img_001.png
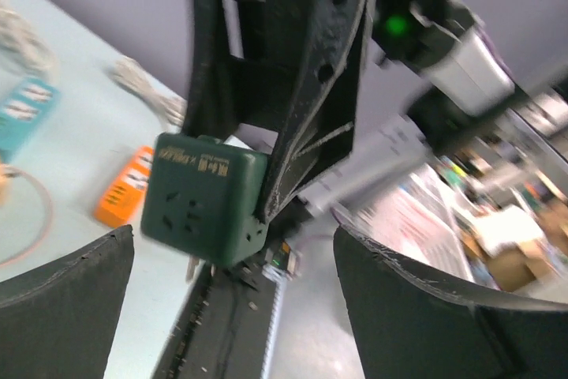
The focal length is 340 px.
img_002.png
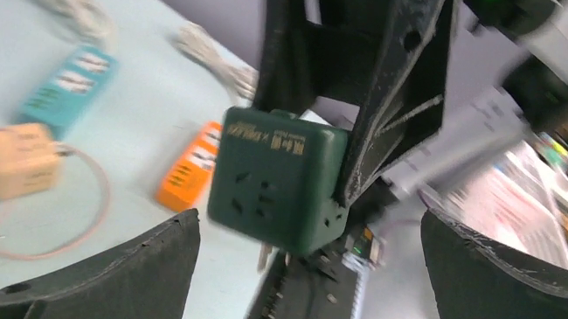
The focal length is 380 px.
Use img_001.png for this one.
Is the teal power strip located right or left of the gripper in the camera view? left
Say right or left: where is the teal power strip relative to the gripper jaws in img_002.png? left
